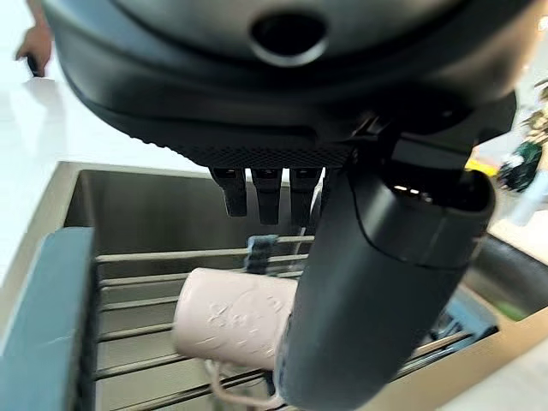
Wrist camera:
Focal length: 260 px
depth from camera for the spot at (52, 272)
0.141 meters
What's the camera depth reading for the spot at (116, 104)?
0.054 meters
Of the spot at (80, 369) and the spot at (340, 318), which is a longer way from the camera?
The spot at (80, 369)
Could you work out the distance between the spot at (80, 369) and the spot at (116, 104)?
0.133 meters
Depth of the spot at (255, 295) from the viewer?
0.157 meters
What is the depth value of the spot at (346, 364)?
0.082 meters
Between the spot at (396, 273) and the spot at (255, 295), what's the distance?
0.107 meters
How far is the spot at (52, 272) from the spot at (346, 364)?
0.159 meters
